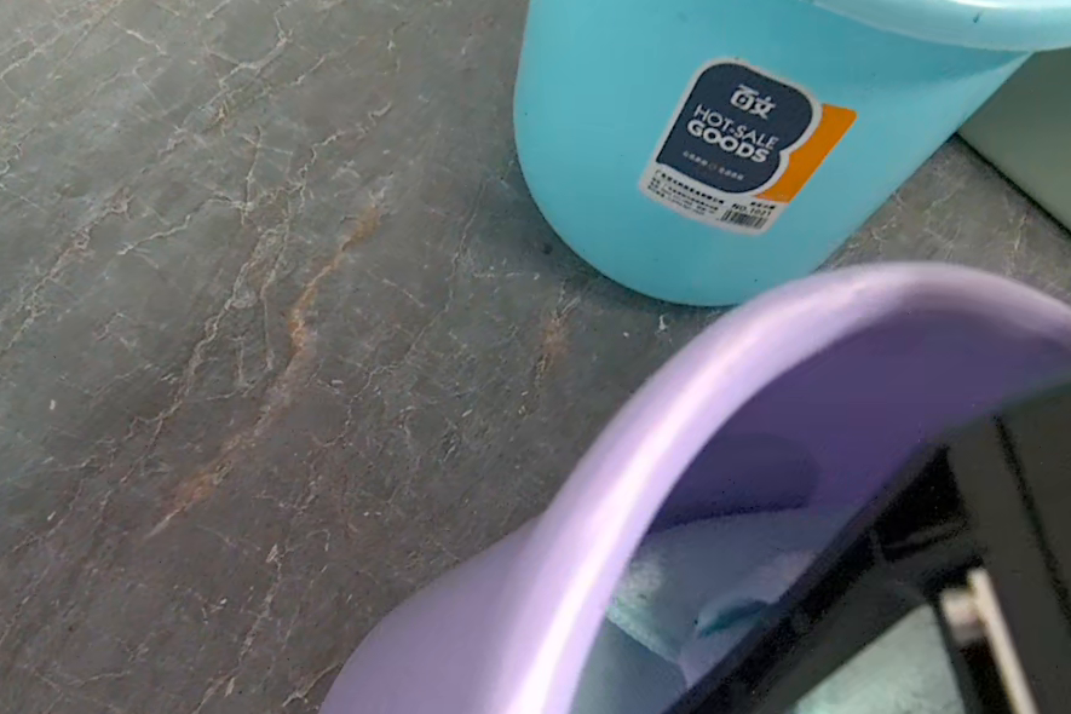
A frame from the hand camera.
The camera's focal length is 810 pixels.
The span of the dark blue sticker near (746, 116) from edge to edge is 3.9 cm.
